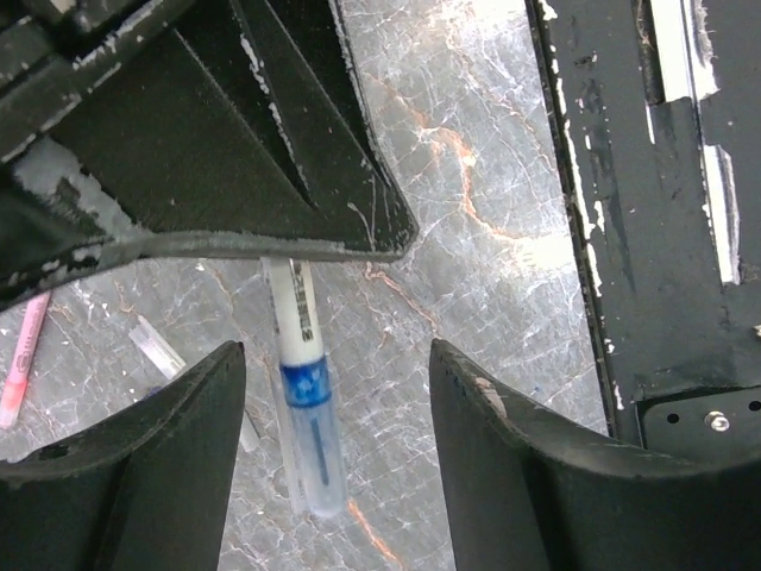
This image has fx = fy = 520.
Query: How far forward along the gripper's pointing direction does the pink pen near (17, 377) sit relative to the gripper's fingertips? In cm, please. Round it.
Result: ~10 centimetres.
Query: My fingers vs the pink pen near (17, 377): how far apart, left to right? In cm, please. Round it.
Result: Left: 22 centimetres.
